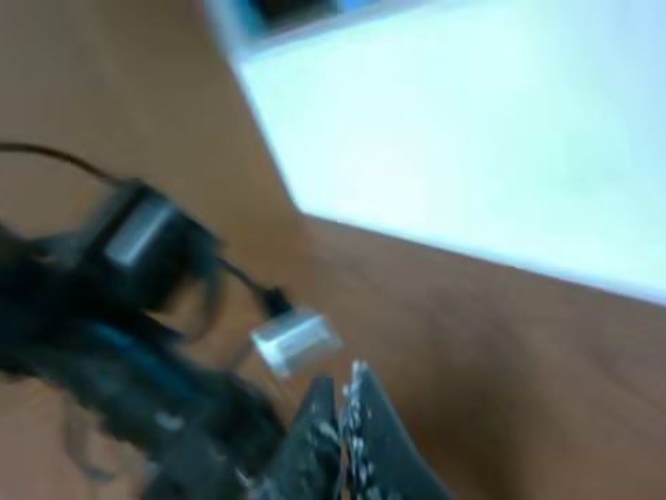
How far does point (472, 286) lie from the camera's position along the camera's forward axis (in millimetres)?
622

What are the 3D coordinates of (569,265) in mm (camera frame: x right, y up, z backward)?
(301, -20, -570)

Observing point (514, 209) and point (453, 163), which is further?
point (453, 163)

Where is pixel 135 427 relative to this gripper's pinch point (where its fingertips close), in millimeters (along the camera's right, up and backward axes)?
(-105, -60, -145)

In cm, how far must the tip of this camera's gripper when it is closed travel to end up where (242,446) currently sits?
17.2

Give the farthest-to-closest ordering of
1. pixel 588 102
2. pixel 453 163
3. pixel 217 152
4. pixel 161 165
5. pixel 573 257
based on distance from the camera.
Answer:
pixel 217 152 → pixel 161 165 → pixel 453 163 → pixel 573 257 → pixel 588 102

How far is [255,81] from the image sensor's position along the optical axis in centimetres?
91.7

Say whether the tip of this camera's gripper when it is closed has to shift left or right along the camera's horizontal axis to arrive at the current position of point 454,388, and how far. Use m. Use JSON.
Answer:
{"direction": "right", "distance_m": 0.134}

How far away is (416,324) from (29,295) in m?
0.465

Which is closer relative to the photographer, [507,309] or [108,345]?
[108,345]

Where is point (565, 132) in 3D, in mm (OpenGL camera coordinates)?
(250, 126, -481)

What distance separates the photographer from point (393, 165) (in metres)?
0.731

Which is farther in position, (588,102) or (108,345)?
(588,102)

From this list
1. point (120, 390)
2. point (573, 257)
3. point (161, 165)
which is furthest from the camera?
point (161, 165)

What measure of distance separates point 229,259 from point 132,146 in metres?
0.298

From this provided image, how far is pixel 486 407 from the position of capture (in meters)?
0.462

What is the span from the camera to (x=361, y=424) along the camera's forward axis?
0.070m

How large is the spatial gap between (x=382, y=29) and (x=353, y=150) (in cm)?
22.8

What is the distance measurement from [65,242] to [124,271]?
0.043 m

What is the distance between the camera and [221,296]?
852 millimetres

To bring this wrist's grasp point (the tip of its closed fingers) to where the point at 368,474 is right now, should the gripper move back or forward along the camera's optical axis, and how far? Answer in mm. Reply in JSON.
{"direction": "back", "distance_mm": 36}

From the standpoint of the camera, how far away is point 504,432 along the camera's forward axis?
1.420 ft

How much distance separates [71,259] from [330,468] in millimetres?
227

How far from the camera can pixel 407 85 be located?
2.025 ft

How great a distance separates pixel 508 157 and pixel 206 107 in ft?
2.014

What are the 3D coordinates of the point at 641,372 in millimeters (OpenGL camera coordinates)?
(299, -119, -432)

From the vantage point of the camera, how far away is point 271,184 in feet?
3.383
